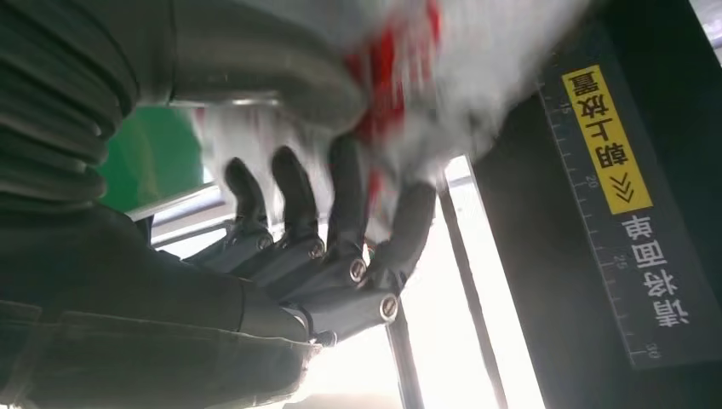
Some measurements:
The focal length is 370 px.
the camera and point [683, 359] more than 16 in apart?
Nope

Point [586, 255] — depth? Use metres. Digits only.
0.212

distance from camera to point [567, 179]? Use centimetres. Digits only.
22.1

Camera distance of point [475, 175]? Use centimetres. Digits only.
23.8

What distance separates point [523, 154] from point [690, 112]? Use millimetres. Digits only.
91

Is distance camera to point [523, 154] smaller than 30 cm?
Yep

